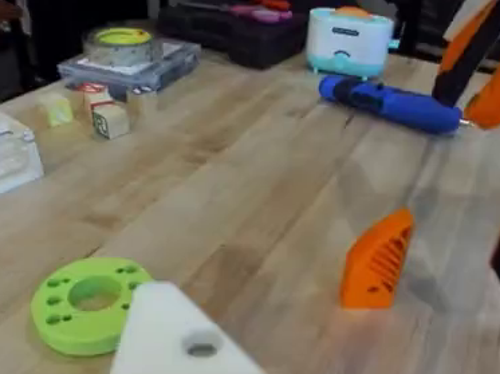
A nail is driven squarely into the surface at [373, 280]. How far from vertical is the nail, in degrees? 90 deg
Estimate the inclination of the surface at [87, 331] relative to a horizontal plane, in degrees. 8 deg
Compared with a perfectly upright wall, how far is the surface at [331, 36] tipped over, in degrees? 2 deg
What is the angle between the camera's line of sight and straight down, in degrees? 57 deg
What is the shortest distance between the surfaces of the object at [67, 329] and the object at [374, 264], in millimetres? 148 mm
